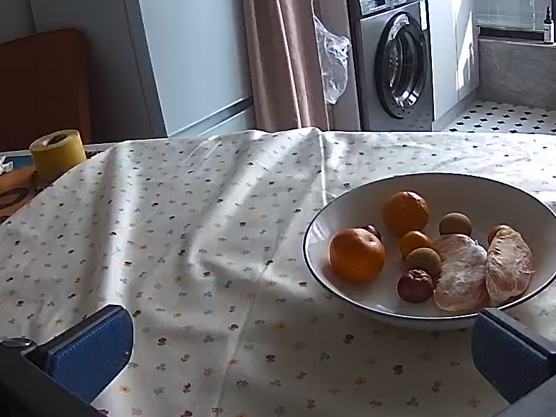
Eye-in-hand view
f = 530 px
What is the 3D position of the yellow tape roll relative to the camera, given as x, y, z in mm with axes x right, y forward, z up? (-345, 699, 44)
